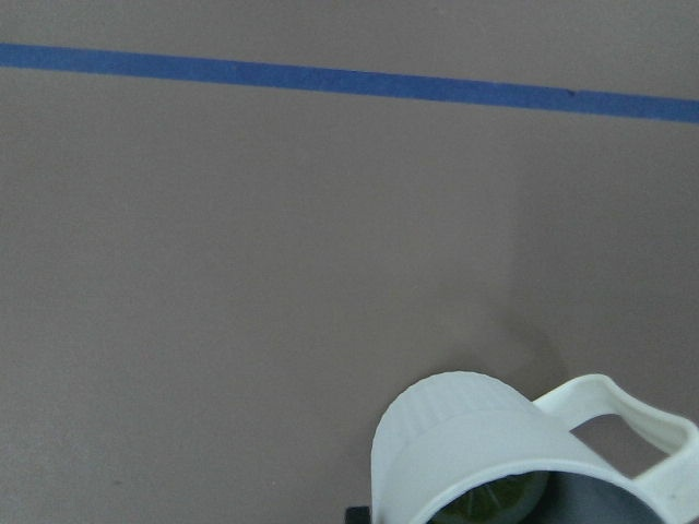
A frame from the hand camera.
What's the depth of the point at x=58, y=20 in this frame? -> It's 8.5 in away.
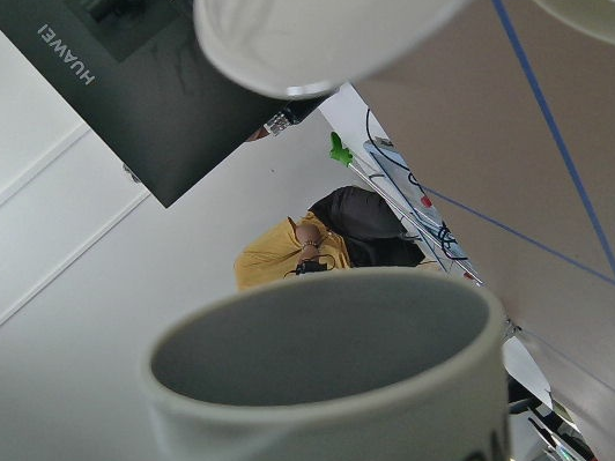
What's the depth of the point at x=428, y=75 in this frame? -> It's 23.9 in away.
